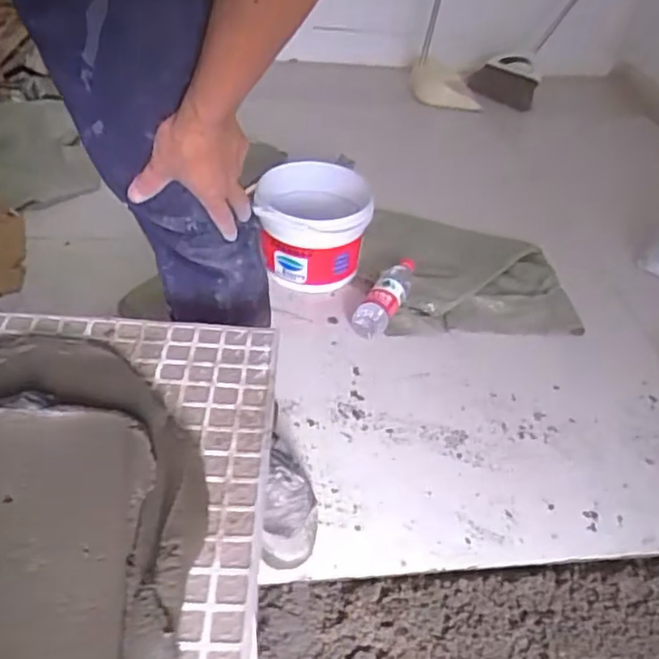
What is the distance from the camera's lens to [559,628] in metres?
0.814

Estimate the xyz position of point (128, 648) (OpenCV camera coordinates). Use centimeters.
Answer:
(-13.4, 21.2, 42.1)

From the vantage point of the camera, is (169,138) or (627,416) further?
(627,416)

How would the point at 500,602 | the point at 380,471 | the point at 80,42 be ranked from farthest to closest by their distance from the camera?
the point at 380,471 → the point at 500,602 → the point at 80,42

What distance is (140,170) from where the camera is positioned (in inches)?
26.13

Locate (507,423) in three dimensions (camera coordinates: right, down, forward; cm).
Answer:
(30.1, 16.0, 106.8)

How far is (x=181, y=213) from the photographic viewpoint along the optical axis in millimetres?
684

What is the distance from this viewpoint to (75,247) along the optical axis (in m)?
1.350

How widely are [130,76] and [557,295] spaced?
1011mm

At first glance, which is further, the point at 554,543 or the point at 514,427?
the point at 514,427

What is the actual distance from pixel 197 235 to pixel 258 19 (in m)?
0.276

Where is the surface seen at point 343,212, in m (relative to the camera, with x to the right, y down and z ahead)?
(0.029, -0.234, 1.291)

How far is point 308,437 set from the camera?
1.009 meters

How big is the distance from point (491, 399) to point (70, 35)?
32.44 inches

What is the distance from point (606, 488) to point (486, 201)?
4.709 feet

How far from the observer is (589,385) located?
3.889 feet

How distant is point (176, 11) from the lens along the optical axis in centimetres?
58.6

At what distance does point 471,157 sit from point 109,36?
1.780 m

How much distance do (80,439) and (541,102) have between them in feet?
7.009

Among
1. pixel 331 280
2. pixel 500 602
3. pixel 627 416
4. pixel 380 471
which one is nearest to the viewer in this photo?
pixel 500 602

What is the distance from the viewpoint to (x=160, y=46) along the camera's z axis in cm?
59.5

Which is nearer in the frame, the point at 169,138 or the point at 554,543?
the point at 169,138

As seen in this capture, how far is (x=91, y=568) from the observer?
0.467 meters
